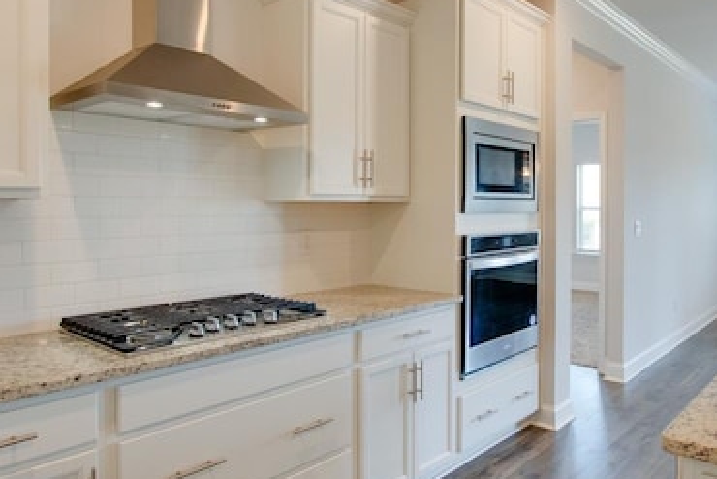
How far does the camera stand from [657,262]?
15.7 ft

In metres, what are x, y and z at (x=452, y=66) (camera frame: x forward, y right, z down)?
(2.75, 0.46, -0.84)

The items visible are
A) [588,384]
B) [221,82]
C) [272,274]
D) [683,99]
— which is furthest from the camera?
[683,99]

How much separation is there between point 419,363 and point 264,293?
30.3 inches

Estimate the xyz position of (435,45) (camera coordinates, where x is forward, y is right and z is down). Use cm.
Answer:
(283, 39, -97)

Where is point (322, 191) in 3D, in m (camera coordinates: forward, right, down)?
(2.56, -0.14, -0.22)

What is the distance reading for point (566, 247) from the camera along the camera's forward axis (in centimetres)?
344

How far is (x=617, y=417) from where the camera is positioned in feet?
11.7

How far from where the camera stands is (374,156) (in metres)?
2.77

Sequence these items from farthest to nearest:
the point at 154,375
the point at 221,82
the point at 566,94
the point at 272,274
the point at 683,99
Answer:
the point at 683,99
the point at 566,94
the point at 272,274
the point at 221,82
the point at 154,375

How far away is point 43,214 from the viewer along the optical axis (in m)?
2.12

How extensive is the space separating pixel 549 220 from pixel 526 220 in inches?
8.1

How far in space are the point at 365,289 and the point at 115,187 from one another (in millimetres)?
1257

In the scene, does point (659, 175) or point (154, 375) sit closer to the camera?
point (154, 375)

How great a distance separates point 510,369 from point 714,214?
181 inches

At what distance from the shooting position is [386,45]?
9.17 feet

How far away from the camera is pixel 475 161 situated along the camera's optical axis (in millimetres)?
2831

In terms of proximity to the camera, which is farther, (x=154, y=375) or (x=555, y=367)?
(x=555, y=367)

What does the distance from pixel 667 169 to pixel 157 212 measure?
439 centimetres

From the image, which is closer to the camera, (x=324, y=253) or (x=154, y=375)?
(x=154, y=375)

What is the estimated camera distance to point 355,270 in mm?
3130

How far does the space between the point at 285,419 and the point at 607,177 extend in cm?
319

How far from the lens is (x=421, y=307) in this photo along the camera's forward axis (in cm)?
258
